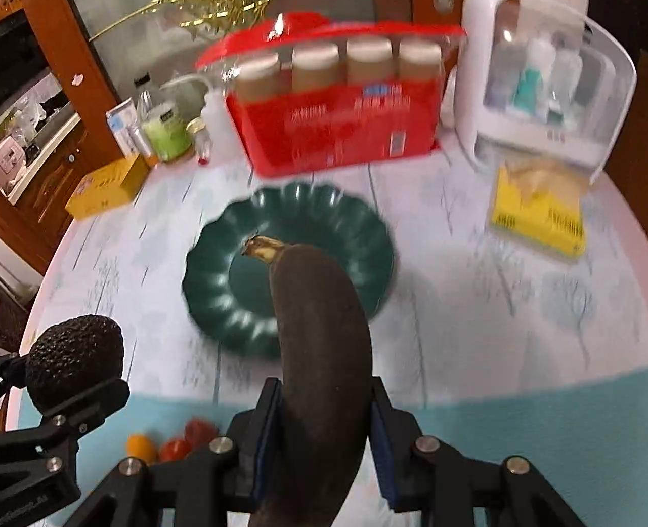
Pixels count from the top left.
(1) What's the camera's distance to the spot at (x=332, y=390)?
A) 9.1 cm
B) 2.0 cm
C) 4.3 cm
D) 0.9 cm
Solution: A)
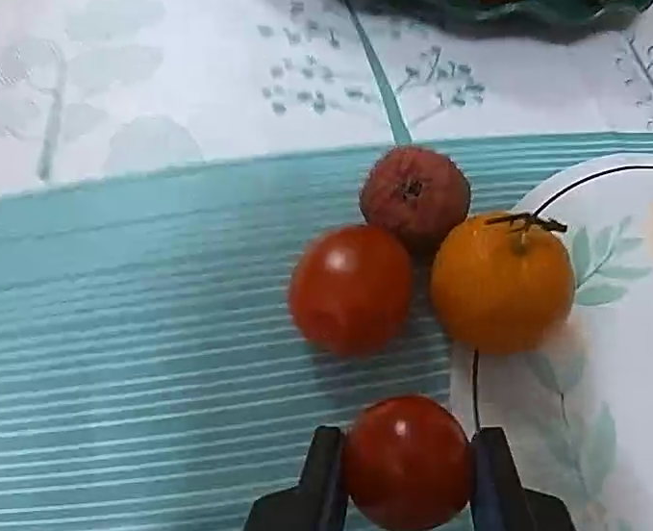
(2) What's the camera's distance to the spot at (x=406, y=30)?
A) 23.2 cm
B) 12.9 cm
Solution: A)
